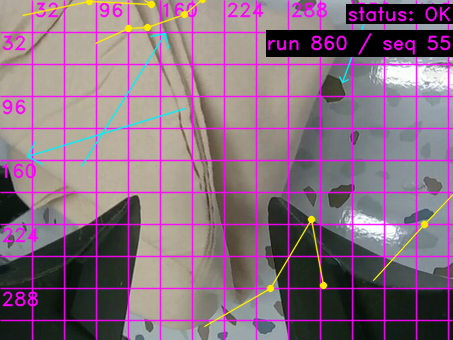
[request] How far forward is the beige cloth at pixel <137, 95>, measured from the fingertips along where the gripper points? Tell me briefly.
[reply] About 8.5 cm along the axis.
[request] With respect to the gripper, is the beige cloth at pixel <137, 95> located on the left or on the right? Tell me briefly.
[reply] Going by the photo, left.
